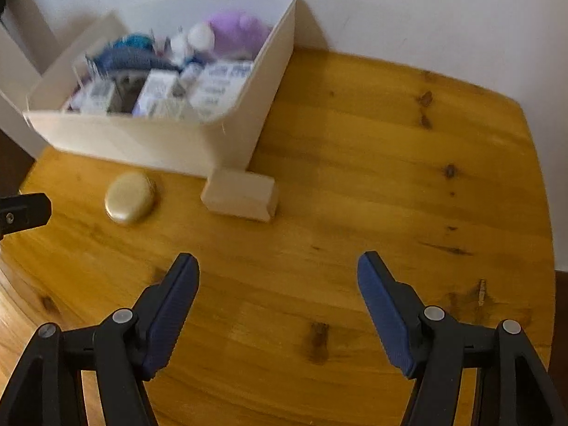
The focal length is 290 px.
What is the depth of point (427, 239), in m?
0.20
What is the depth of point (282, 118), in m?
0.29
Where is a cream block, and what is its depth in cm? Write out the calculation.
Pixel: (240, 200)
Edge pixels: (204, 187), (277, 200)
Apparent span = √((277 − 204)² + (200 − 187)²) = 74 px
Real span ≈ 5.8 cm
Depth = focal length × real span ÷ apparent span = 290 × 5.8 ÷ 74 = 22.7 cm
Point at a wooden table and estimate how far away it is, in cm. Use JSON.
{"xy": [368, 203], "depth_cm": 22.9}
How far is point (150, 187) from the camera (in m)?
0.25
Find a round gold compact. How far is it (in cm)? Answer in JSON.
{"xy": [130, 198], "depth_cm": 24.2}
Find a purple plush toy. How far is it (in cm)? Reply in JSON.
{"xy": [236, 28], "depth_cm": 27.4}
